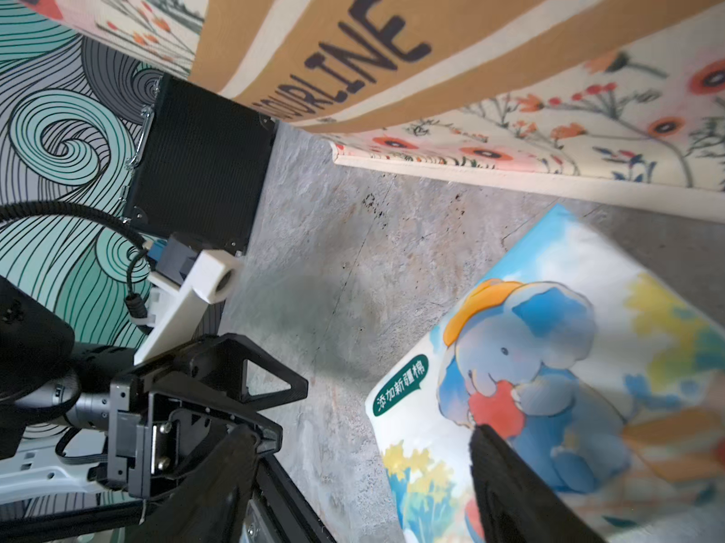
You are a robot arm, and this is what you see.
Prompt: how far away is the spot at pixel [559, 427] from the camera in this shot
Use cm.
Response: 11.1 cm, roughly.

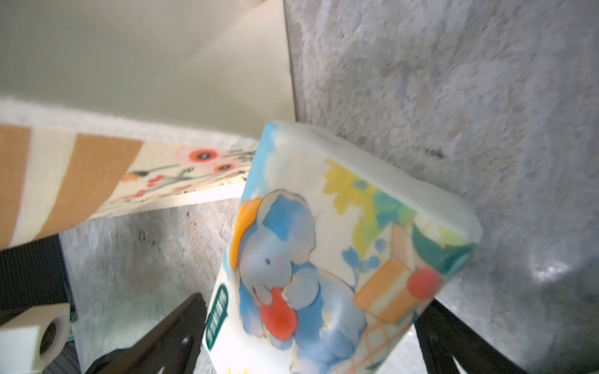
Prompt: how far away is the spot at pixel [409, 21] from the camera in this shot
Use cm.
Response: 11.5 cm, roughly.

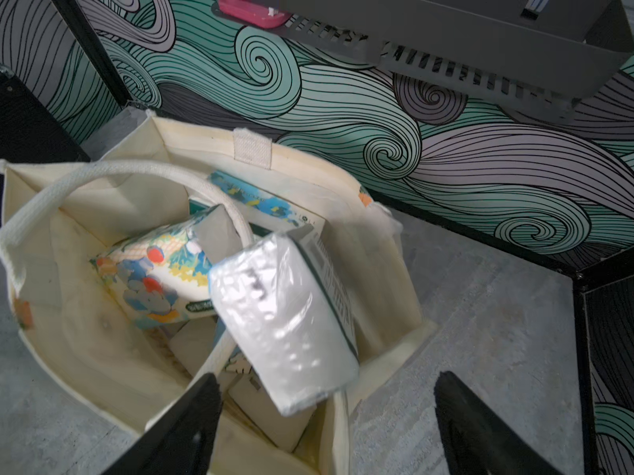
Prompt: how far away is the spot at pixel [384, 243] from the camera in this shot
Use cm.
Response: 24.5 cm, roughly.

